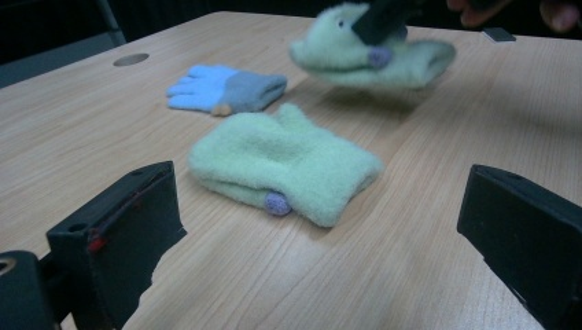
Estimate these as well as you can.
**Question:** In this picture, how far from the camera is the spot at pixel x=91, y=36?
[a] 56.9 inches [b] 28.0 inches [c] 115.7 inches
**Answer:** a

**Question:** From the camera's point of view, is the flat green mitten at x=287, y=165 more than 4 inches away?
[a] Yes [b] No
**Answer:** a

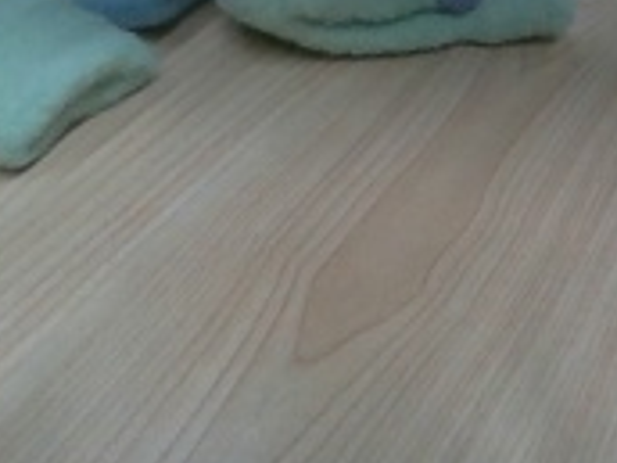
**Question:** In this picture, how far from the camera is the spot at pixel x=496, y=23?
[a] 9.8 inches [b] 13.8 inches
**Answer:** a

**Question:** From the camera's point of view, is the spot at pixel x=41, y=1 more than 4 inches away?
[a] No [b] Yes
**Answer:** b

